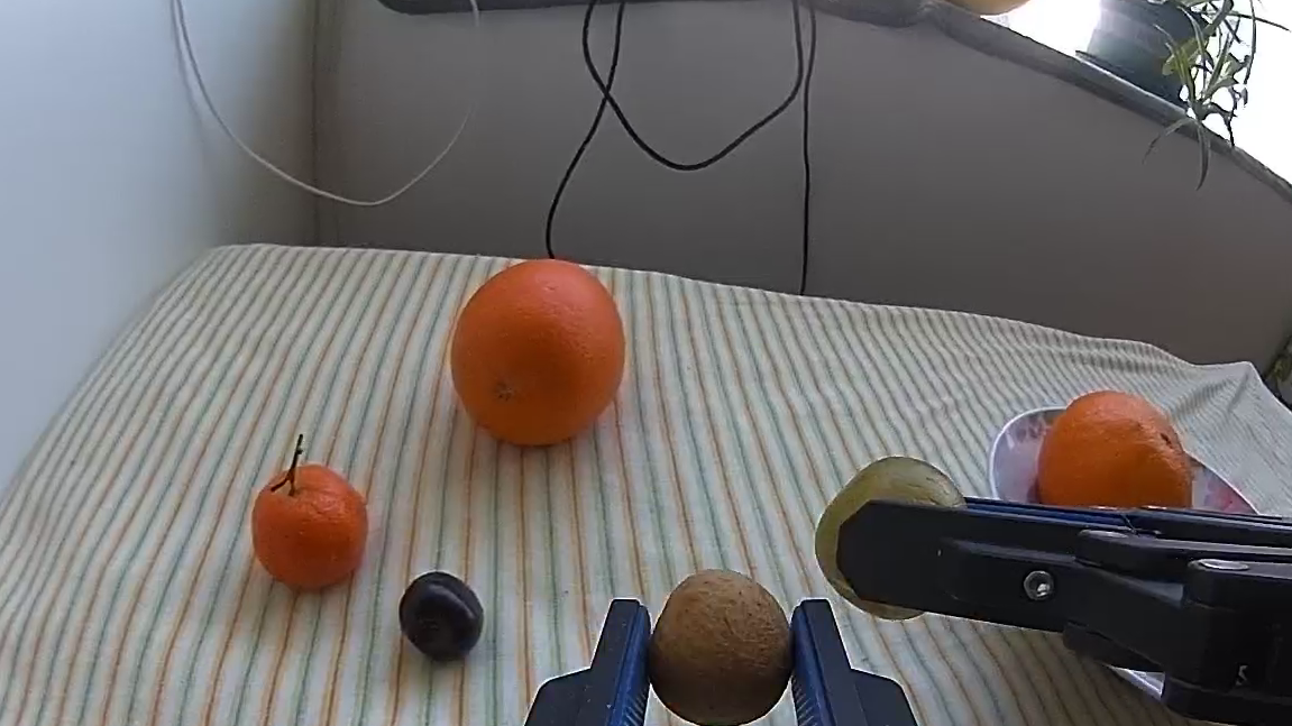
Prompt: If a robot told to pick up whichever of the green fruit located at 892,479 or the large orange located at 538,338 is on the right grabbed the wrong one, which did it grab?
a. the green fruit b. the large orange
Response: b

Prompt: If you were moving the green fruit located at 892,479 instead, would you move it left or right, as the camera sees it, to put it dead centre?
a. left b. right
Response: a

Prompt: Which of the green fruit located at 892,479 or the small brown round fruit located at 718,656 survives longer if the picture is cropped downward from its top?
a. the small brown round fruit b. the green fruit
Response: a

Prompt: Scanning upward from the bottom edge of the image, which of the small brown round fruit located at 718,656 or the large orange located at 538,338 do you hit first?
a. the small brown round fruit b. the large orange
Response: a

